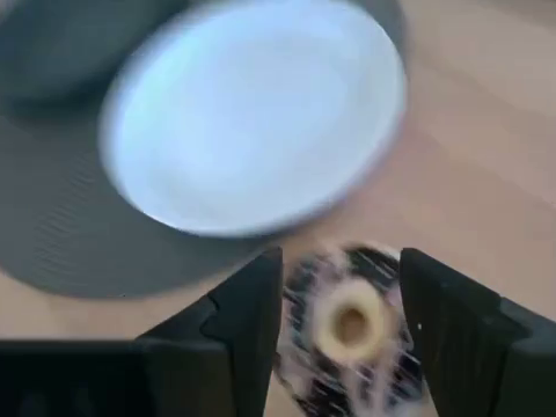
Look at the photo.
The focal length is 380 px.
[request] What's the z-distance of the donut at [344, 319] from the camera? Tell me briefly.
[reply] The distance from the camera to the donut at [344, 319] is 7.1 inches.
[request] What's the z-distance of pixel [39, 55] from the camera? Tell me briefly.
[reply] The distance from the camera to pixel [39, 55] is 13.2 inches.
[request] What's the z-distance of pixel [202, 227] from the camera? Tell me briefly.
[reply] The distance from the camera to pixel [202, 227] is 8.0 inches.
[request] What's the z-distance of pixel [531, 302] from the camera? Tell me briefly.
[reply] The distance from the camera to pixel [531, 302] is 6.3 inches.
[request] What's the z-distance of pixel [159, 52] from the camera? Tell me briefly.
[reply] The distance from the camera to pixel [159, 52] is 11.2 inches.
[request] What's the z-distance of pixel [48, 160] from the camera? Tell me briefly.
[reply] The distance from the camera to pixel [48, 160] is 11.4 inches.
